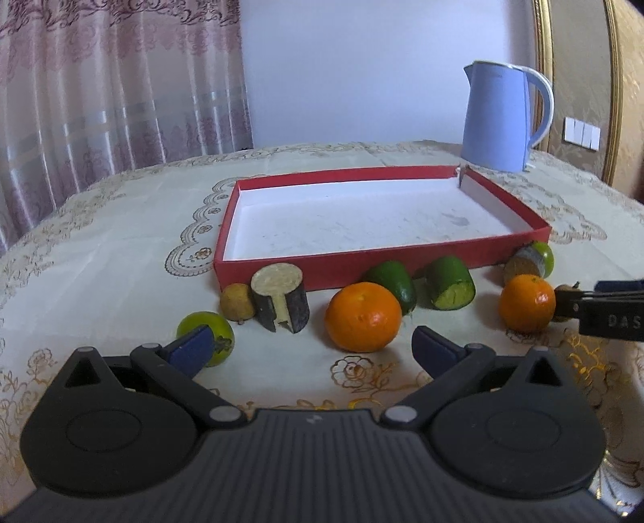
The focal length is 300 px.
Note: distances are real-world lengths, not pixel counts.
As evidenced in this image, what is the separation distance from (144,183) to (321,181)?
1.250 feet

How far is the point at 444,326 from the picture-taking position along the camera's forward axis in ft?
0.622

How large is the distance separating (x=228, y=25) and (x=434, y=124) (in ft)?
3.348

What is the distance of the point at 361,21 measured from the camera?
3.022 ft

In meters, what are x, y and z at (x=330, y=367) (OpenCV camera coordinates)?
(0.009, 0.065, 0.167)

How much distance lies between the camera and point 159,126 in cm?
86.6

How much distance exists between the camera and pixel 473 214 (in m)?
0.332

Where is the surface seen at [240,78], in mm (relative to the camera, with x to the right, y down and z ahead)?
(-340, -818, 1188)

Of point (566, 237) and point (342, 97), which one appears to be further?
point (342, 97)

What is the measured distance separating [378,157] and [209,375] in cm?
51.4

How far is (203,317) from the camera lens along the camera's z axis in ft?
0.542

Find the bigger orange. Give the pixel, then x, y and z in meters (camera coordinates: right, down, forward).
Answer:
(363, 317), at (0.028, 0.035, 0.165)

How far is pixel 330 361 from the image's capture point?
0.171 metres

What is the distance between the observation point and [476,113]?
1.669 feet

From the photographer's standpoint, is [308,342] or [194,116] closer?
[308,342]

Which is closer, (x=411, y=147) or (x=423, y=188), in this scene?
(x=423, y=188)

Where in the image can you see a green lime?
(209, 321)

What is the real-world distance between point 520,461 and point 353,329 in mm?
130

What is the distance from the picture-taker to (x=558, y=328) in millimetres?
169
